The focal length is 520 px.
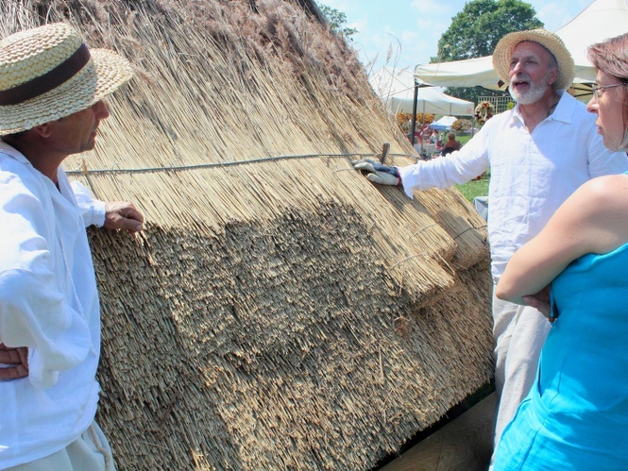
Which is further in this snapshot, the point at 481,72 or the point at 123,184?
the point at 481,72

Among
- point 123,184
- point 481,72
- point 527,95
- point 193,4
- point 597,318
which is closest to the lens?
point 597,318

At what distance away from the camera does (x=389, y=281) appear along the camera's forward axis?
7.99 feet

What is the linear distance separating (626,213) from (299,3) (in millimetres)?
3078

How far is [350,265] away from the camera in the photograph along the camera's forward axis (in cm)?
237

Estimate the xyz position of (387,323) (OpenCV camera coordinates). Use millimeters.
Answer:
(333, 398, 2382)

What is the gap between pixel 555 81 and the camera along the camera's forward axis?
8.14 ft

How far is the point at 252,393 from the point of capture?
1.91 metres

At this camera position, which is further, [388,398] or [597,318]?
[388,398]

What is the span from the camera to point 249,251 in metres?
2.11

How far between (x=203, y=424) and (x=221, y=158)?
1169mm

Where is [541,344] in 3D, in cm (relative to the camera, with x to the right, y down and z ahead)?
(99, 48, 230)

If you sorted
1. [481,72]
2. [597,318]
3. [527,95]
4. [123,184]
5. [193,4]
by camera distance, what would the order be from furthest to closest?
[481,72] > [193,4] > [527,95] > [123,184] > [597,318]

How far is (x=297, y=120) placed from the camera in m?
2.88

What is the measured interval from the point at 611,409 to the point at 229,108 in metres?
2.07

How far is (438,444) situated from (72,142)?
2.23 metres

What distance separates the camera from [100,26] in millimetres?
2396

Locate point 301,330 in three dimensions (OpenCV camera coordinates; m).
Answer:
(-0.05, 0.39, 2.12)

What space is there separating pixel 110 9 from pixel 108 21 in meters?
0.13

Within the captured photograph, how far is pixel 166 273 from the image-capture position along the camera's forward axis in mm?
1830

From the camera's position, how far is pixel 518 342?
2.36 meters

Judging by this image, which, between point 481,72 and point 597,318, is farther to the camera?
point 481,72

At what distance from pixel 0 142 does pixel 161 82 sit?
1366 millimetres
